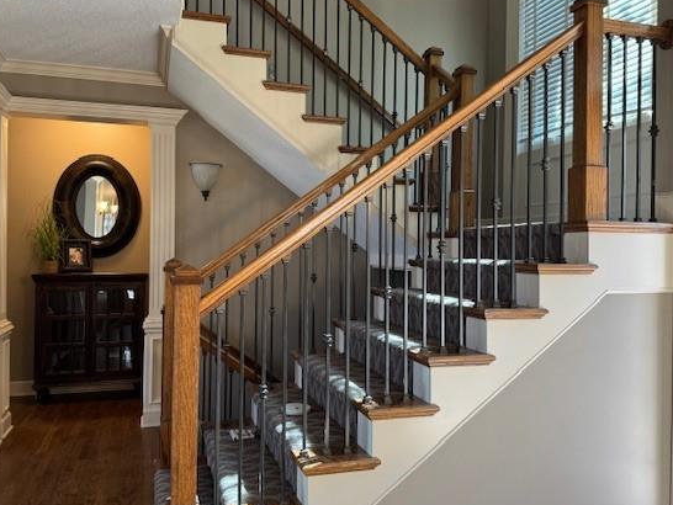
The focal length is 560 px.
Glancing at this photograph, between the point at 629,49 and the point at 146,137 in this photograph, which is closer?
the point at 629,49

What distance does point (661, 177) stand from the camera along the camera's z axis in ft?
9.45

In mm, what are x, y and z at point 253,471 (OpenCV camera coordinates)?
(-387, 1015, 2584)

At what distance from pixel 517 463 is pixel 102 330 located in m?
3.80

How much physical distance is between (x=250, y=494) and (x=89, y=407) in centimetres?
306

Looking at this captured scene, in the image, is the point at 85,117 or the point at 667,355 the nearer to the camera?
the point at 667,355

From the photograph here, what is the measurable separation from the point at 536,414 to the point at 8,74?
13.3 ft

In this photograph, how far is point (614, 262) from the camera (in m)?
2.53

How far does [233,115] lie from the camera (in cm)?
371

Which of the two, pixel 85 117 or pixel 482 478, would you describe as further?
pixel 85 117

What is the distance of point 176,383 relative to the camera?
205 cm

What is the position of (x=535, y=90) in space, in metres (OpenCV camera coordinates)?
(1.52, -1.24, 4.30)

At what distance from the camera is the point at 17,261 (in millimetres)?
5130

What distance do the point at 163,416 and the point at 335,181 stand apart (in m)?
1.62

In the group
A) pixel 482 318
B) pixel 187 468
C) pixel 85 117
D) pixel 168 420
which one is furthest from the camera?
pixel 85 117

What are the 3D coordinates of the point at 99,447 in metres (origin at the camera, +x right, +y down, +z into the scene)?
(-1.64, 1.35, 3.81)

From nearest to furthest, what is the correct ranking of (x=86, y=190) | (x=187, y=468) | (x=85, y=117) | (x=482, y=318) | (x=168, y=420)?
1. (x=187, y=468)
2. (x=482, y=318)
3. (x=168, y=420)
4. (x=85, y=117)
5. (x=86, y=190)

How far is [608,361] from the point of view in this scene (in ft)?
8.36

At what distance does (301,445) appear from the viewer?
7.73 feet

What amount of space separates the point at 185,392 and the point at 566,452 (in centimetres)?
168

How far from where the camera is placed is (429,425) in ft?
7.53

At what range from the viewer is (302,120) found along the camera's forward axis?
357 cm

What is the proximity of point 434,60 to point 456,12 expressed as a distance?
4.67 ft
